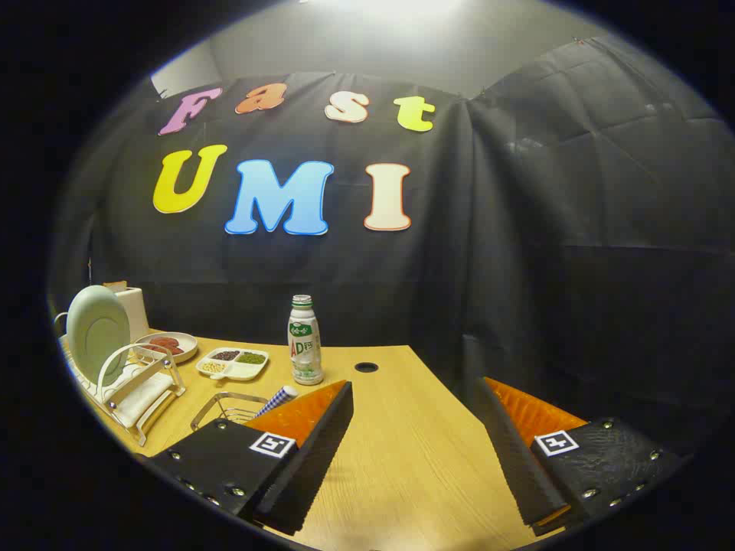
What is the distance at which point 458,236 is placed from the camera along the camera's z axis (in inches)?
37.39

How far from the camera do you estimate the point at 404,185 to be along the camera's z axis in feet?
3.064

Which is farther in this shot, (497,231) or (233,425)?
(497,231)

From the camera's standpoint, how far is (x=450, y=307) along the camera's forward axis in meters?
0.947

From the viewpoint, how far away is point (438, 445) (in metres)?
0.261

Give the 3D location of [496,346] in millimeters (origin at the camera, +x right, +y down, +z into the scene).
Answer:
(438, 284, 752)

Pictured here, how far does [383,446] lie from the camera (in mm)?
268

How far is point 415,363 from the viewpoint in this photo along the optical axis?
0.583 metres

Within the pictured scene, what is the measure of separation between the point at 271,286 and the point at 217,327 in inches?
10.58

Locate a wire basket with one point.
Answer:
(224, 409)

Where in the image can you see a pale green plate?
(98,330)

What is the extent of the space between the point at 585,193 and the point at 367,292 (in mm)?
799

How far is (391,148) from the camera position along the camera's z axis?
0.921m

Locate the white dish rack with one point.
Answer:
(140,390)

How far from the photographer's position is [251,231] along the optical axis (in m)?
0.796

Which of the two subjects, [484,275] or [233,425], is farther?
[484,275]

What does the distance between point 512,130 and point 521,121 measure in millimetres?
62

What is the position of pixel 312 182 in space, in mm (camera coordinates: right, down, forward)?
(-213, -385, 848)

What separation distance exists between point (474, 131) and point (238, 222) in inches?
43.04

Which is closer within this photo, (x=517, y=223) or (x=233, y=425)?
(x=233, y=425)

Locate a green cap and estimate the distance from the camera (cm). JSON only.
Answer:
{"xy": [302, 301], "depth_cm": 46.7}
